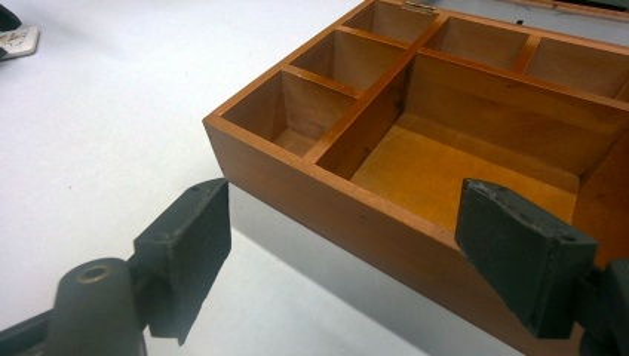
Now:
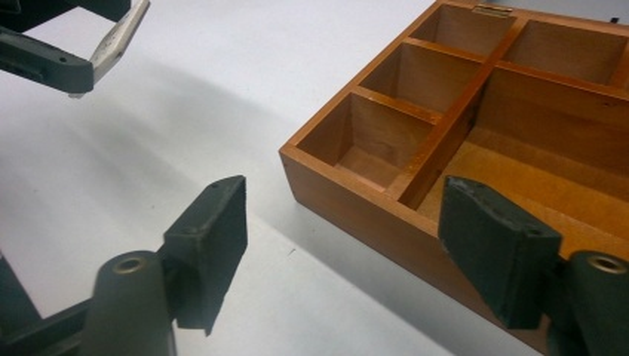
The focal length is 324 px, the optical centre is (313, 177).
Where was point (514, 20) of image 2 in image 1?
[436, 16]
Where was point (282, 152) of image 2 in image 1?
[206, 122]
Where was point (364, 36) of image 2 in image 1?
[306, 31]
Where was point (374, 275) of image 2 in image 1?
[299, 247]
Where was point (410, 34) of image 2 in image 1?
[343, 23]
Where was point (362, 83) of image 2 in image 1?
[293, 63]
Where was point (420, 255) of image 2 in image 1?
[339, 221]
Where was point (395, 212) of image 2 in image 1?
[311, 174]
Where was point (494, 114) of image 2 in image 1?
[420, 100]
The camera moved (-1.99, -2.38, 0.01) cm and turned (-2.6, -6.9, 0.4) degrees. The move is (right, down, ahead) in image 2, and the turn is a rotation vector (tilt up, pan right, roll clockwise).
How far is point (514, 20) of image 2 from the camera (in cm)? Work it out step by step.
Match in image 1: (436, 16)
Lens distortion: small
Without the rotation = (436, 16) rotated by (2.6, 6.9, -0.4) degrees = (486, -14)
Disparity in y = -14 − 20 = -34 px
Pixels from centre = -14 − 177 = -191 px
Depth = (focal length × move down − pixels from centre × move ahead) / disparity = (324 × (-2.38) − (-191) × 0.01) / (-34) = (-771.12 − (-1.91)) / (-34) = -769.21 / (-34) = 22.6 cm
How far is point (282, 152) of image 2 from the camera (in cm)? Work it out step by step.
Match in image 1: (206, 122)
Lens distortion: small
Without the rotation = (206, 122) rotated by (2.6, 6.9, -0.4) degrees = (247, 109)
Disparity in y = 109 − 152 = -43 px
Pixels from centre = 109 − 177 = -68 px
Depth = (focal length × move down − pixels from centre × move ahead) / disparity = (324 × (-2.38) − (-68) × 0.01) / (-43) = (-771.12 − (-0.68)) / (-43) = -770.44 / (-43) = 17.9 cm
